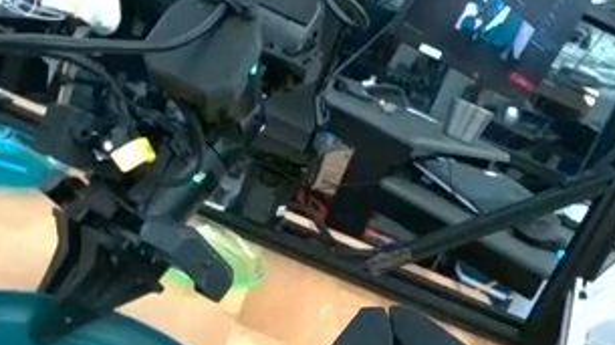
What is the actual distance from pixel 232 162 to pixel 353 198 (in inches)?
27.47

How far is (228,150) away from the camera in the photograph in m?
0.416

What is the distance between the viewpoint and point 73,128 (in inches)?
15.09

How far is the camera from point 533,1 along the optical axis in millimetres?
1203

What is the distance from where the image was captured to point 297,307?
2.021 ft

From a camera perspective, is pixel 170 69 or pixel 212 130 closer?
pixel 170 69

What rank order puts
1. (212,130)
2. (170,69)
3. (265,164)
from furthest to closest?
(265,164)
(212,130)
(170,69)

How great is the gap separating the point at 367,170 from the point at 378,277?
37.3 cm

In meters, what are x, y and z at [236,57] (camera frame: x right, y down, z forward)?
(-0.040, -0.064, 0.375)

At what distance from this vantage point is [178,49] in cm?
37.0

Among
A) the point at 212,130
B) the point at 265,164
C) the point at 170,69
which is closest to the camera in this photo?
the point at 170,69

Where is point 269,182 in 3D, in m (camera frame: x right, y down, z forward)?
(-0.043, 0.012, 0.736)

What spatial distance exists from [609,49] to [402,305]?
3.010 m

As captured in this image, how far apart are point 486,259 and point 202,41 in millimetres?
725

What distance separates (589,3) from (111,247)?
126.9cm

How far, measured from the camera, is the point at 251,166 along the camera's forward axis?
2.429 feet

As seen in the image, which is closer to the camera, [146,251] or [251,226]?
[146,251]

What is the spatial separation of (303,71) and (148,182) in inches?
5.47

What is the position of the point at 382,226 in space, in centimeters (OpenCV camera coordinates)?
(12.8, 9.4, 111.6)

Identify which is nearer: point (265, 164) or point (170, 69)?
point (170, 69)

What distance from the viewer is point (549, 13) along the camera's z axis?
1.267m

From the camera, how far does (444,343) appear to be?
8.6cm

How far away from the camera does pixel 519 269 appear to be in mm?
972
